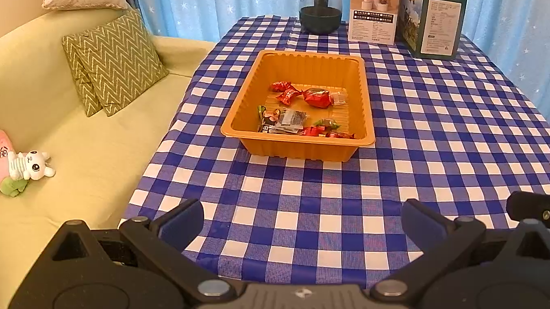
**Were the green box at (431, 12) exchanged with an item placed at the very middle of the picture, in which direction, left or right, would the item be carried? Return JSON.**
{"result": "right"}

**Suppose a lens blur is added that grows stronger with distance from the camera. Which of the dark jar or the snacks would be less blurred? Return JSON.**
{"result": "the snacks"}

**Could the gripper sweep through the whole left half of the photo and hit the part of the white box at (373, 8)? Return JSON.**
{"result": "no"}

